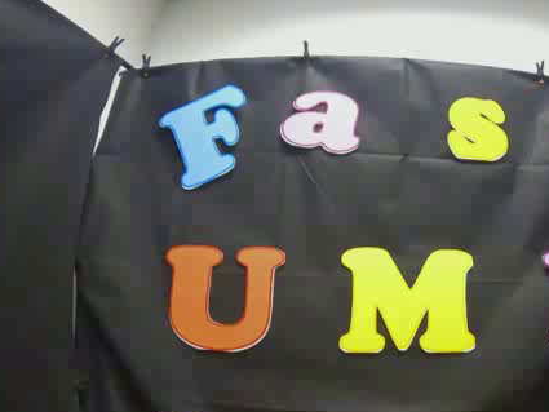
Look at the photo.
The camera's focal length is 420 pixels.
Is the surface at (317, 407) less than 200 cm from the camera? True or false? true
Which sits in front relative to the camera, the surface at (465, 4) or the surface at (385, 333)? the surface at (385, 333)
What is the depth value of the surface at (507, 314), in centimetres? approx. 80.3 cm
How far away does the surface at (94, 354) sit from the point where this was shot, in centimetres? approx. 91.4 cm
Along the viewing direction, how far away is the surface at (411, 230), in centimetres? approx. 92.9 cm
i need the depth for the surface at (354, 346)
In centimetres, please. approx. 83.7 cm
